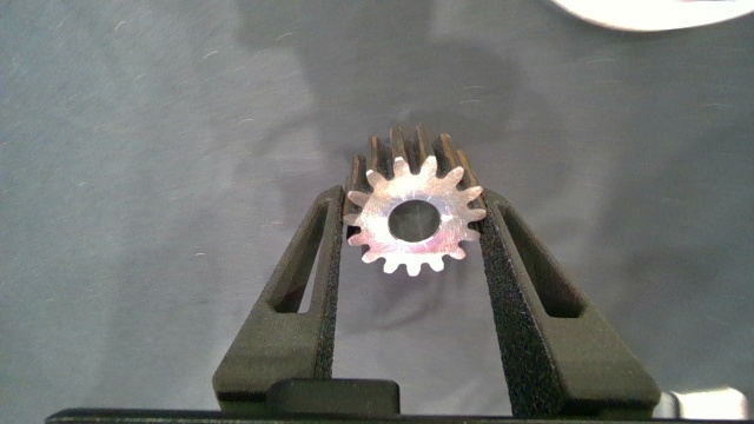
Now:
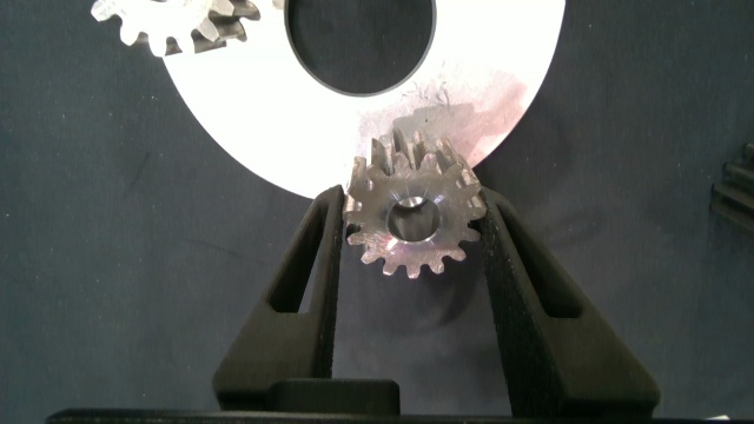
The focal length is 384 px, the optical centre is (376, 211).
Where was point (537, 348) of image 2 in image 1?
on the gripper
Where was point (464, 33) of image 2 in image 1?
out of view
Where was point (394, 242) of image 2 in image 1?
moved
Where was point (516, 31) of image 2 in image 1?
out of view
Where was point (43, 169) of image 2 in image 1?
out of view
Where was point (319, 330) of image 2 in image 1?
on the gripper
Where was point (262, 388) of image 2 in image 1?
on the gripper
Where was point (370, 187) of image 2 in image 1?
moved
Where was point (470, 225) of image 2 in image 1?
on the gripper
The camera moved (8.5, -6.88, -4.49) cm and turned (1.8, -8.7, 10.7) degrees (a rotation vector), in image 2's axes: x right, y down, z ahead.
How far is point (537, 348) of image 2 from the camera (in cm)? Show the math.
In image 1: it moves with the camera, so can't triangulate
Depth ~ 7.4 cm
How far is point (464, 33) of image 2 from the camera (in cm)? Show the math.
In image 1: out of view, so can't triangulate
Depth ~ 13.5 cm
